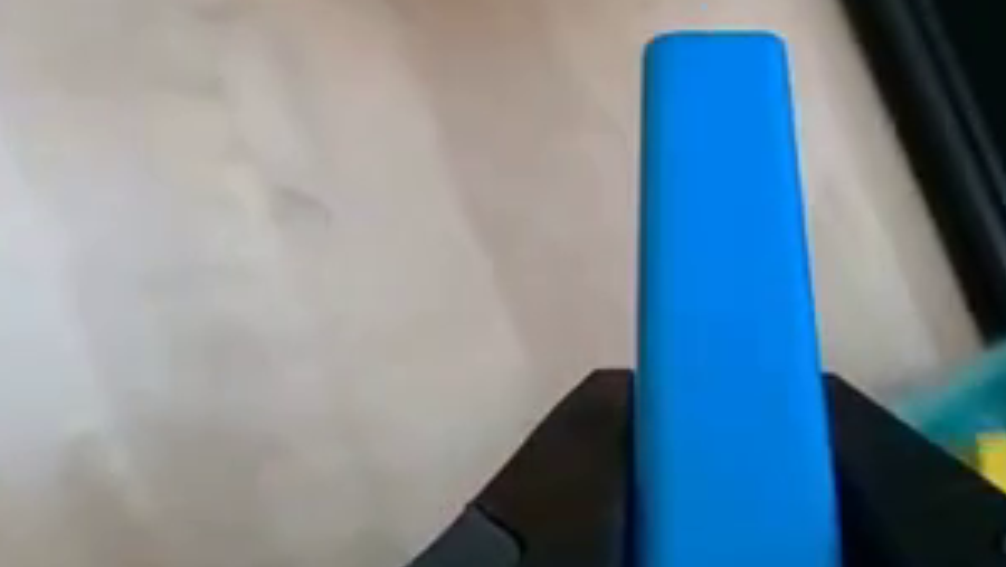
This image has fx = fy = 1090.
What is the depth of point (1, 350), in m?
0.218
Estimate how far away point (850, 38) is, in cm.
36.5
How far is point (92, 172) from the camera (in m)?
0.235
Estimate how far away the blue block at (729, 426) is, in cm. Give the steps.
True span ≈ 1.5 cm
Edge pixels: (635, 426), (826, 426)
Span in the image = 826 − 635 = 191 px
Depth = focal length × true span / span in the image = 1090 × 1.5 / 191 = 8.6 cm
